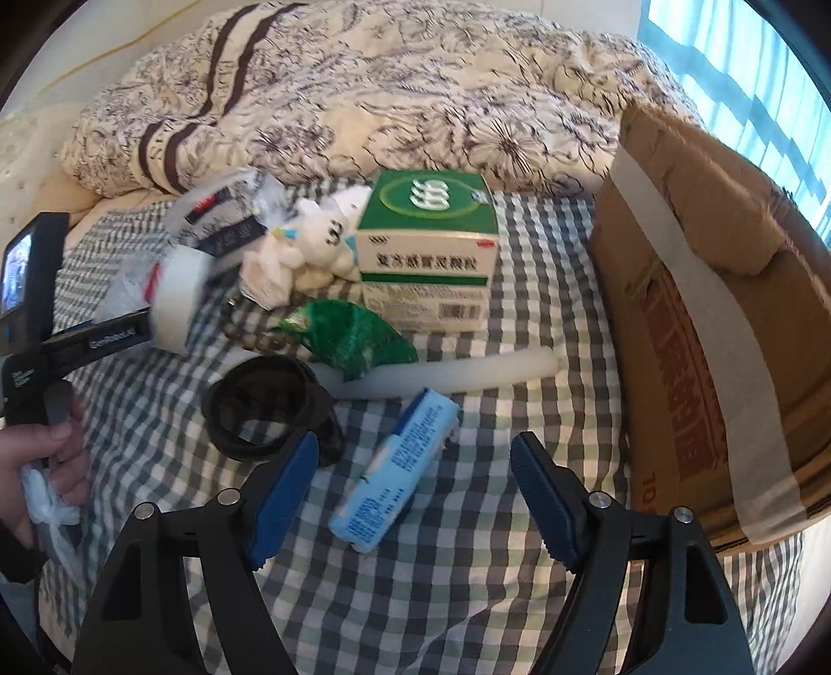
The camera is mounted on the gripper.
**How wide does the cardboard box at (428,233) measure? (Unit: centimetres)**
That'd be about 7.4 cm.

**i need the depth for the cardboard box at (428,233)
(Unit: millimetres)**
The depth is 155 mm.

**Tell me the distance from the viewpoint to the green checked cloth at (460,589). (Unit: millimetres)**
Around 122 mm.

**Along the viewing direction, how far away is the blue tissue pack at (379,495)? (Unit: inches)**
That's 4.3 in.

